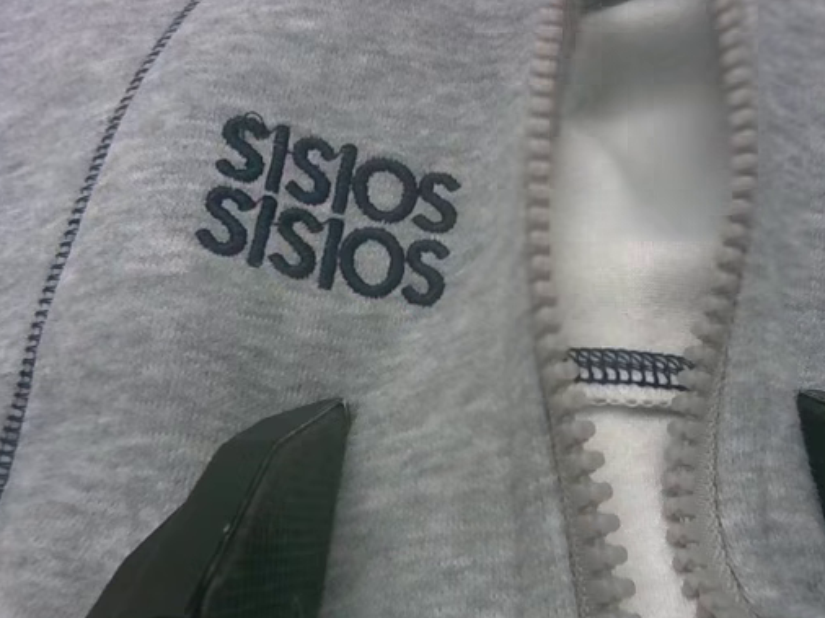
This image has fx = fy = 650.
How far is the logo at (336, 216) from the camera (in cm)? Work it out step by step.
Real span ≈ 3.7 cm
Opposite edges: (226, 182), (449, 251)
Apparent span = √((449 − 226)² + (251 − 182)²) = 233 px
Distance = focal length × real span / apparent span = 650 × 3.7 / 233 = 10.3 cm
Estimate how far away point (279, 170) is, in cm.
10.4
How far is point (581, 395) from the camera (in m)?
0.088
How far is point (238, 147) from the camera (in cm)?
10.3
